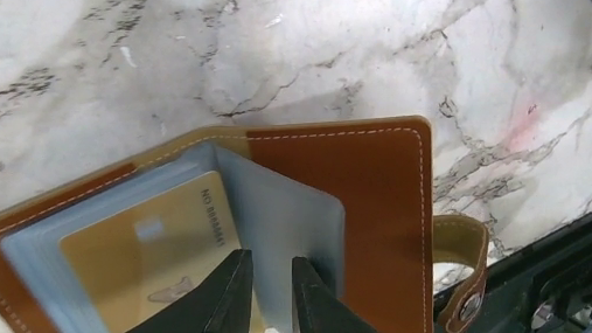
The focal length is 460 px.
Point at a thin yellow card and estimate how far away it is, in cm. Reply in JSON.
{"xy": [145, 256], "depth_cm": 15.1}
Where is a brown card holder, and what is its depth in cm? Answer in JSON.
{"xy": [373, 164], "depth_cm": 14.4}
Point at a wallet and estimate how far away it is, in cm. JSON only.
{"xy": [279, 210], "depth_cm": 13.9}
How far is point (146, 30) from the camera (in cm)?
13.7
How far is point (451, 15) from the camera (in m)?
0.194
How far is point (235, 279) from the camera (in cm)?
11.6
